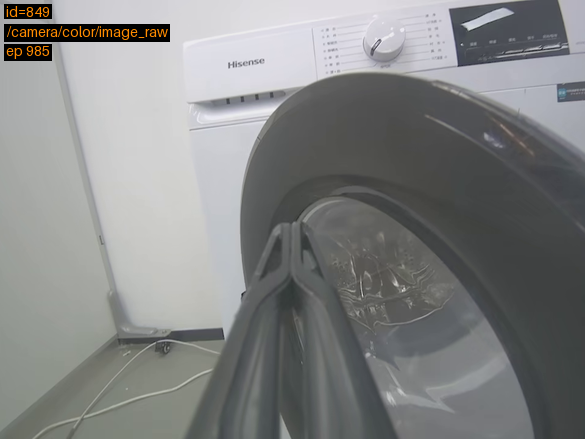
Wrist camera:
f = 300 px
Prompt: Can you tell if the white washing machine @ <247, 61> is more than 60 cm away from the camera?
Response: no

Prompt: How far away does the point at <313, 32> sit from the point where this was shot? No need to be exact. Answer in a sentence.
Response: Relative to the camera, the point at <313, 32> sits at a depth of 43 cm.

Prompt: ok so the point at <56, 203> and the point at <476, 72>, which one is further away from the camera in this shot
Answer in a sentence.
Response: For the point at <56, 203> versus the point at <476, 72>, the deeper object is the point at <56, 203>.

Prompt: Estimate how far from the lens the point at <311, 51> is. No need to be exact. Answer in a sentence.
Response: Along the camera's viewing axis, the point at <311, 51> is 43 cm out.

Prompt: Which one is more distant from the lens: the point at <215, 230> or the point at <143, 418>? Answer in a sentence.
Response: Given the point at <215, 230> and the point at <143, 418>, the farther one from the lens is the point at <143, 418>.

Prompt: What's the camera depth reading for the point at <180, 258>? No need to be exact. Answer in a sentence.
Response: From the lens, the point at <180, 258> is about 116 cm away.

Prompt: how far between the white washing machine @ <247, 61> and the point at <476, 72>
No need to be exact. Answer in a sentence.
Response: Measured in 3D, the distance from the white washing machine @ <247, 61> to the point at <476, 72> is 33 cm.

